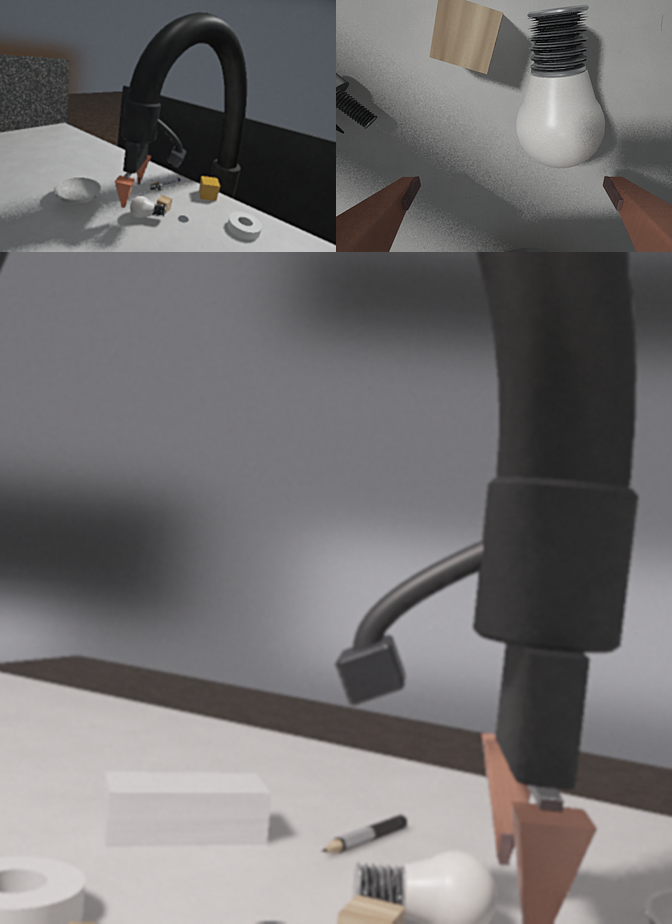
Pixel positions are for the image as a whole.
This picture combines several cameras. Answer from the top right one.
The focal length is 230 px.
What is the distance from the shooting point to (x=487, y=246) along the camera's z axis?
18.8cm

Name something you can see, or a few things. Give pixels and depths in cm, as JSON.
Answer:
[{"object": "cube", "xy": [465, 34], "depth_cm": 9.5}, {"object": "bolt", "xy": [352, 105], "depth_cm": 12.4}, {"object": "bulb", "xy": [559, 92], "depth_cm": 9.5}]

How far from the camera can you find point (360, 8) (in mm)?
114

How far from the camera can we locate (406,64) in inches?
4.96

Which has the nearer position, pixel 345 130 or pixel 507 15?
pixel 507 15

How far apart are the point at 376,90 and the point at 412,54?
0.104 ft

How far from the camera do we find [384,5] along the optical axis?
114 millimetres

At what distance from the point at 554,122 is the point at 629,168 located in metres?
0.092

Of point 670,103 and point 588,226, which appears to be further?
point 588,226

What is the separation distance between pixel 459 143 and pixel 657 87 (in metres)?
0.123

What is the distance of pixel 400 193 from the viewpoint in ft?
0.343

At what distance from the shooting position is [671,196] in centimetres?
16.6

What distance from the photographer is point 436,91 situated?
0.132m

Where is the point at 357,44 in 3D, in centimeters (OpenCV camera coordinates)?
(-7.9, -4.4, 12.1)

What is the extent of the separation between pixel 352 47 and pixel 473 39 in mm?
74

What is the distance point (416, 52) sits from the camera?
0.404 feet

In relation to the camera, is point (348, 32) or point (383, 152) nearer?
point (348, 32)

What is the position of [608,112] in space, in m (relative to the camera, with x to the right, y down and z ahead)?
(0.064, -0.008, 0.138)
